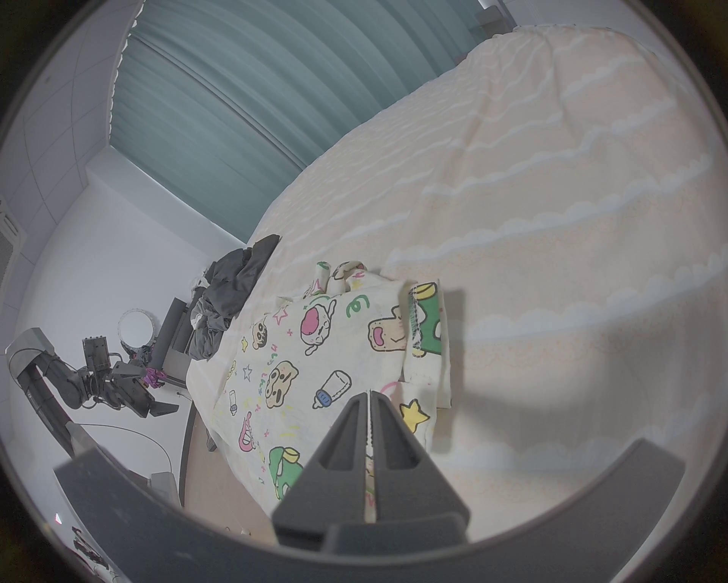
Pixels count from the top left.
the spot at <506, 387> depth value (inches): 3.5
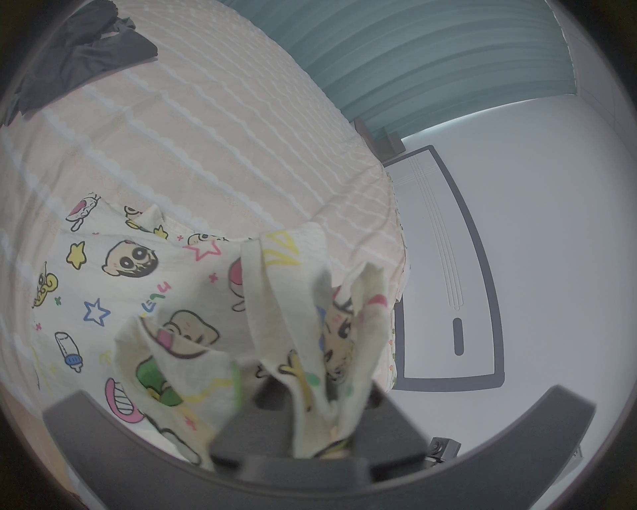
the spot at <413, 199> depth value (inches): 37.2
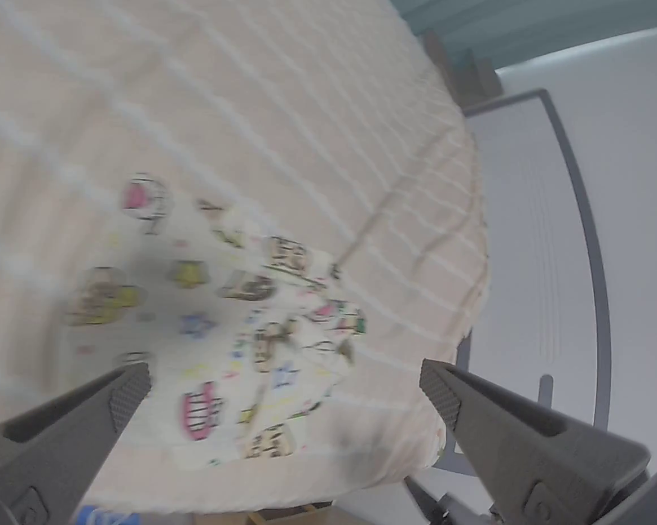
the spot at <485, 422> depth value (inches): 2.7
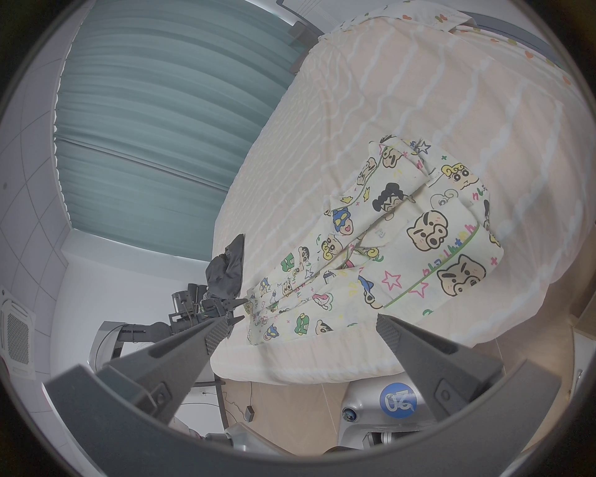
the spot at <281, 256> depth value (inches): 17.2
